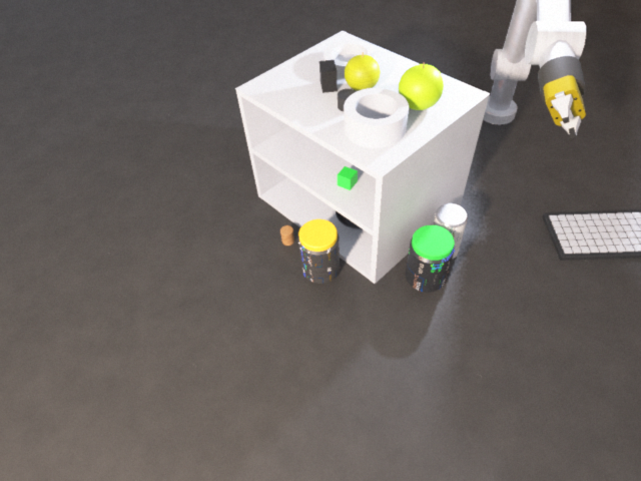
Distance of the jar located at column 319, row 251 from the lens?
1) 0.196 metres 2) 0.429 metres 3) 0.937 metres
3
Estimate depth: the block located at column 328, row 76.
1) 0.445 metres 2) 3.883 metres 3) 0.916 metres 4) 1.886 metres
3
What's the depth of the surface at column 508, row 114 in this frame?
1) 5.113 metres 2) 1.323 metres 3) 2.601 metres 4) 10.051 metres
2
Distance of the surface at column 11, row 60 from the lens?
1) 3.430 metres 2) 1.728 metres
2
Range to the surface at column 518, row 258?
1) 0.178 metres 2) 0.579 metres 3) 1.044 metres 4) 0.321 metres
3
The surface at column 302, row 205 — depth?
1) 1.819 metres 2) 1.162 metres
2
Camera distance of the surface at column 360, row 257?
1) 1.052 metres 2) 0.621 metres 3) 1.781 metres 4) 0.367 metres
1
